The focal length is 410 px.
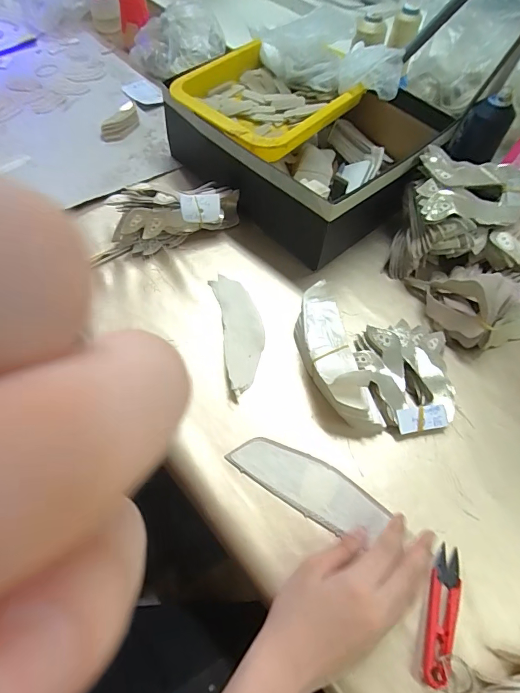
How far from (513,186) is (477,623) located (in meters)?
0.446

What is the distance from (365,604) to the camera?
317 mm

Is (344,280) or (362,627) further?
(344,280)

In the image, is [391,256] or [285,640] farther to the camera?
[391,256]

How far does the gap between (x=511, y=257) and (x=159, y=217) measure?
0.421 m

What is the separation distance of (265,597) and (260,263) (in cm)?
37.8

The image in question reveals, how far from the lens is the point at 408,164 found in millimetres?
488

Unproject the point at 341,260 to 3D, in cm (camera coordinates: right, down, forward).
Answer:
(10.7, -11.4, 54.4)

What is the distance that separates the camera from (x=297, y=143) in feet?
1.674

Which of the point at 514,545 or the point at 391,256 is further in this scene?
the point at 391,256

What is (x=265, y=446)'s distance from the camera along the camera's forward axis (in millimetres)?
423

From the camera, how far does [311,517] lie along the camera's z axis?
1.283ft

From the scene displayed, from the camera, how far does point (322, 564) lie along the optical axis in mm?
338

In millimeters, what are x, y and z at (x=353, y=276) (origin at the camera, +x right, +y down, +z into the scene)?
(121, -93, 539)

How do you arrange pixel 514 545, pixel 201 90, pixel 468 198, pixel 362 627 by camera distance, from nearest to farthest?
pixel 362 627 → pixel 514 545 → pixel 468 198 → pixel 201 90

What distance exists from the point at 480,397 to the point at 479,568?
167 millimetres

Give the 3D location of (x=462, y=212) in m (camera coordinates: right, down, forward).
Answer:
(0.233, -0.155, 0.481)

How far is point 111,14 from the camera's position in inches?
30.96

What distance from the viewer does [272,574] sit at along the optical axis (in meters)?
0.367

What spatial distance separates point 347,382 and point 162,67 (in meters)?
0.672

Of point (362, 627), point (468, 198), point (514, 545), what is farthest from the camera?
point (468, 198)

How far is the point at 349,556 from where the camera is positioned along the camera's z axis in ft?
1.133

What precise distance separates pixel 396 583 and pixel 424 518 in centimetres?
8.5
